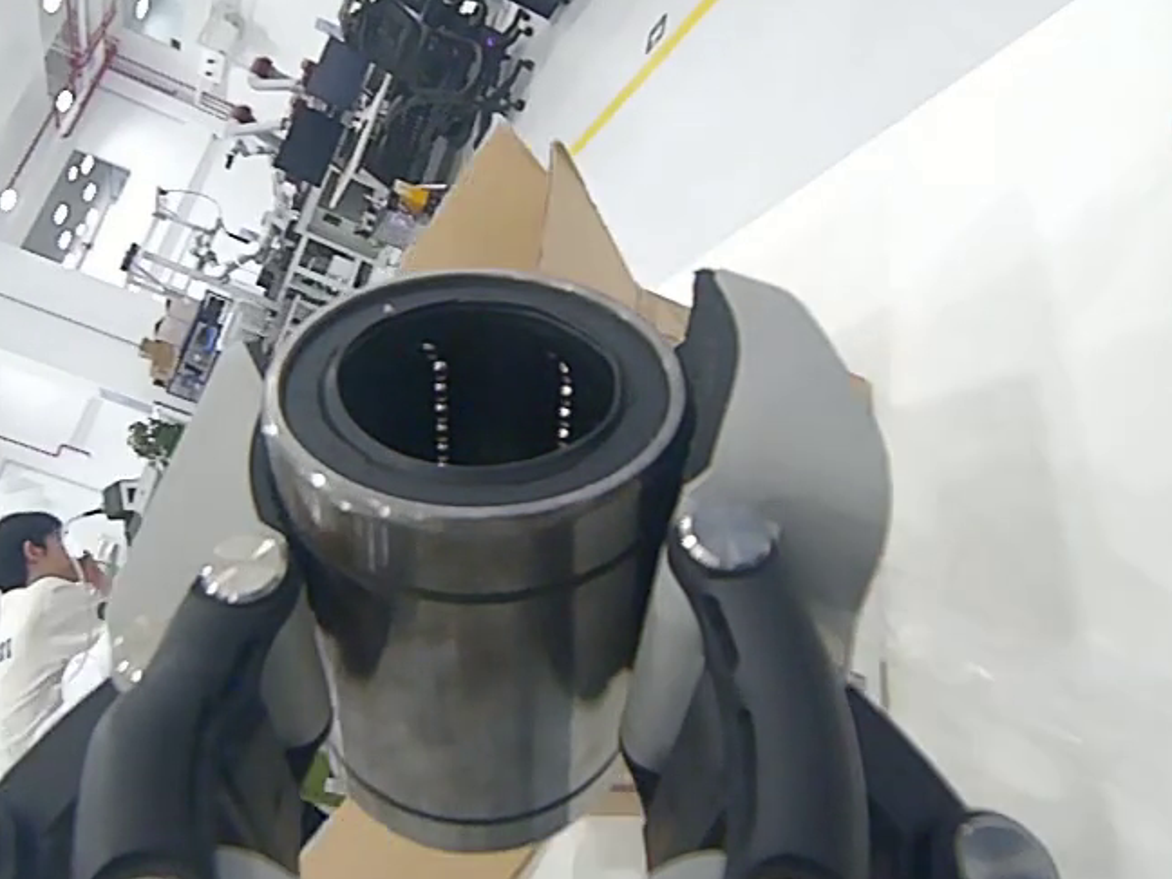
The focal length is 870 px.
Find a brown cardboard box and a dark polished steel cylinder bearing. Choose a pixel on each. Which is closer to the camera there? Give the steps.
Brown cardboard box: at (510, 217), depth ≈ 50.2 cm
Dark polished steel cylinder bearing: at (536, 416), depth ≈ 12.2 cm
Compare the depths: 12.2 < 50.2
Closer: dark polished steel cylinder bearing
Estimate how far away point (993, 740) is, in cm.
36.1
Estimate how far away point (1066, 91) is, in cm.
43.4
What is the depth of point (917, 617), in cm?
42.1
